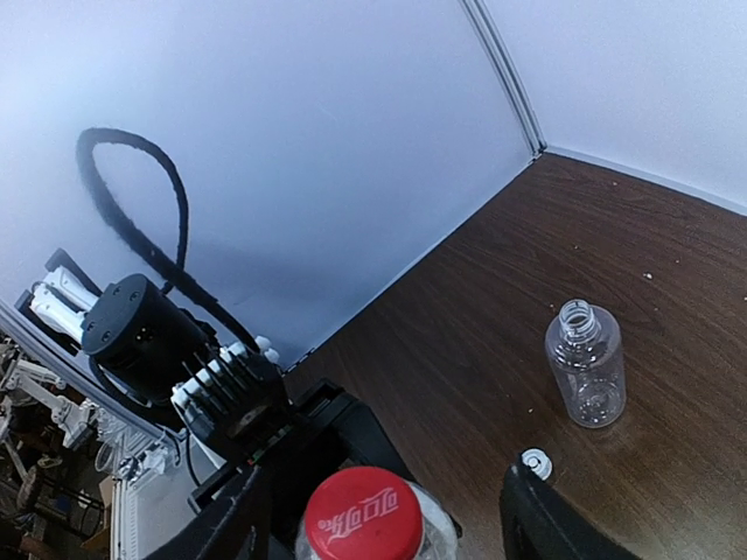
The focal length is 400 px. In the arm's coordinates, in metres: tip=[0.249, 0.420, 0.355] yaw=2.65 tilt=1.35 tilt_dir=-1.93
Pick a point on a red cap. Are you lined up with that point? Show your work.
Red cap: pixel (363, 516)
Going straight down, the gripper lands at: (385, 489)
Gap right in the image ≈ -0.001 m
Gap up in the image ≈ -0.009 m
Image right, in the arm's axes = (cos(yaw), sin(yaw)) = (cos(2.65), sin(2.65)) = (-0.882, 0.472)
Image up, in the arm's axes = (-sin(yaw), cos(yaw)) = (-0.472, -0.882)
Move = gap right × image right + gap up × image up = -0.001 × (-0.882, 0.472) + (-0.009) × (-0.472, -0.882) = (0.005, 0.007) m
New position = tip + move = (0.249, 0.420) + (0.005, 0.007) = (0.254, 0.427) m
Length of the move = √(0.005² + 0.007²) = 0.009 m
Lined up (within 0.02 m)? 0.009 < 0.02, so yes
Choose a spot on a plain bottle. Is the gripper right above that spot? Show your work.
Plain bottle: pixel (586, 365)
Going straight down, the gripper lands at: (385, 489)
Gap right in the image ≈ 0.073 m
Gap up in the image ≈ 0.142 m
Image right, in the arm's axes = (cos(yaw), sin(yaw)) = (cos(2.65), sin(2.65)) = (-0.882, 0.472)
Image up, in the arm's axes = (-sin(yaw), cos(yaw)) = (-0.472, -0.882)
Move = gap right × image right + gap up × image up = 0.073 × (-0.882, 0.472) + 0.142 × (-0.472, -0.882) = (-0.131, -0.091) m
New position = tip + move = (0.249, 0.420) + (-0.131, -0.091) = (0.118, 0.329) m
Length of the move = √((-0.131)² + (-0.091)²) = 0.160 m
Lined up (within 0.02 m)? 0.160 ≥ 0.02, so no
